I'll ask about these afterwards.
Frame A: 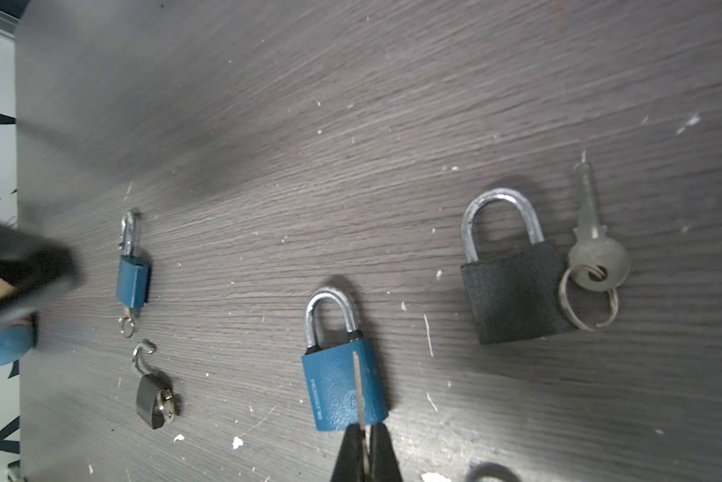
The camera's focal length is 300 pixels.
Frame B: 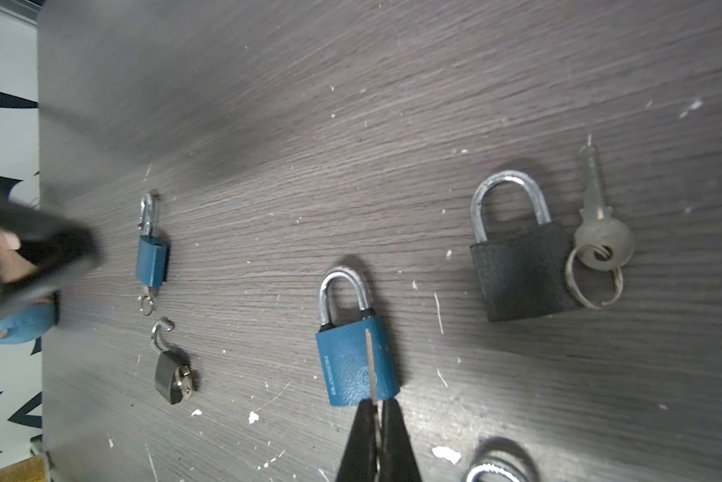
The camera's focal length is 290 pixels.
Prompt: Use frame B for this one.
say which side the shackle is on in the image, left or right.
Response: right

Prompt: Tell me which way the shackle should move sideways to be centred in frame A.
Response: left

